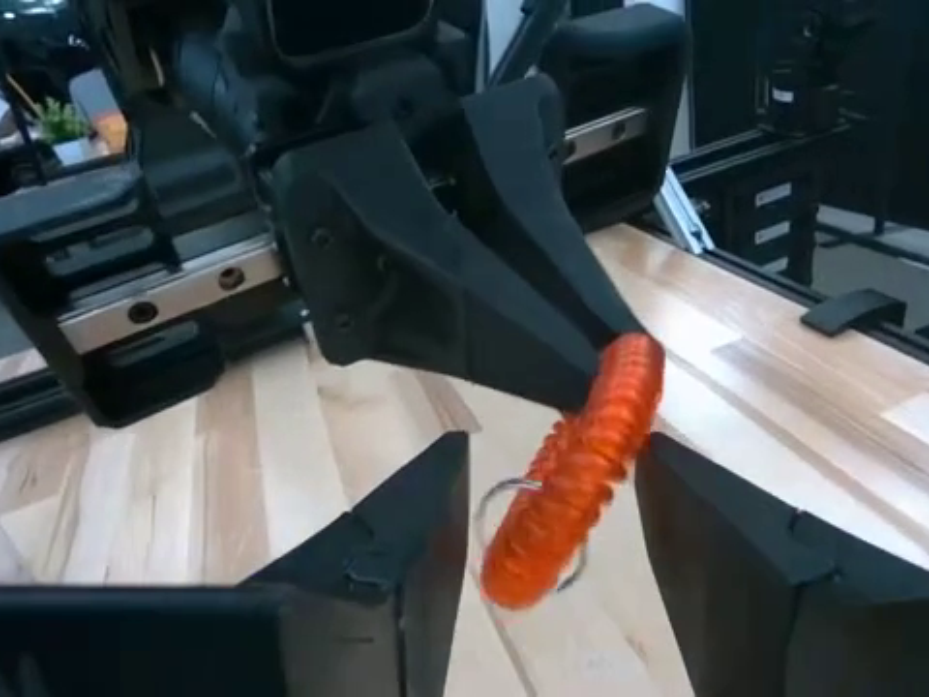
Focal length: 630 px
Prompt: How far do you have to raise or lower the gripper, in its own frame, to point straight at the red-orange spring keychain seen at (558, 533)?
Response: down 0.003 m

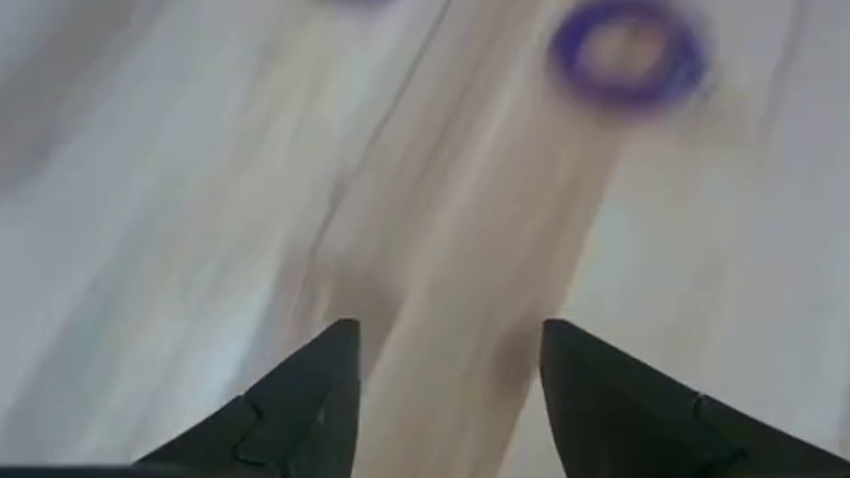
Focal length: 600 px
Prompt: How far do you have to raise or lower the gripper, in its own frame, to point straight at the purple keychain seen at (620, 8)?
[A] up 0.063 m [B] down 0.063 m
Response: A

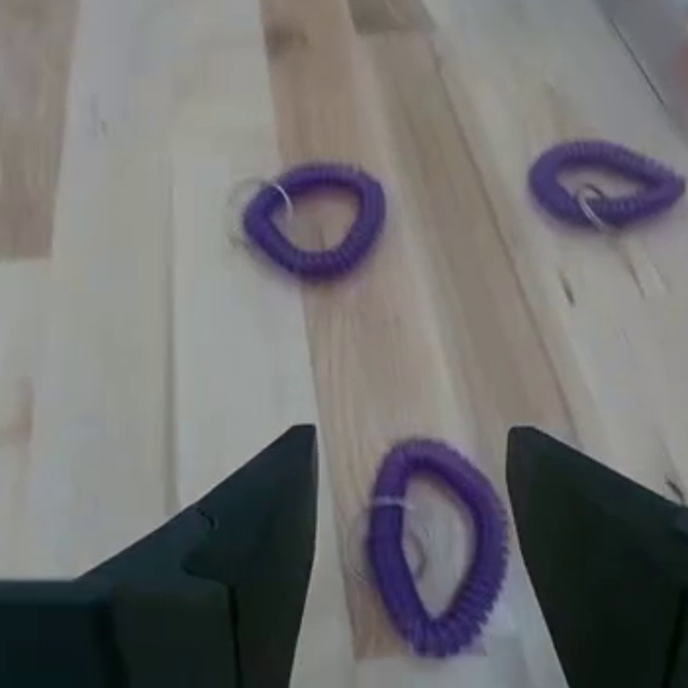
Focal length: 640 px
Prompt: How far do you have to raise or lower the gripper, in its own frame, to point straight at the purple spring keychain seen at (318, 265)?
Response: up 0.003 m

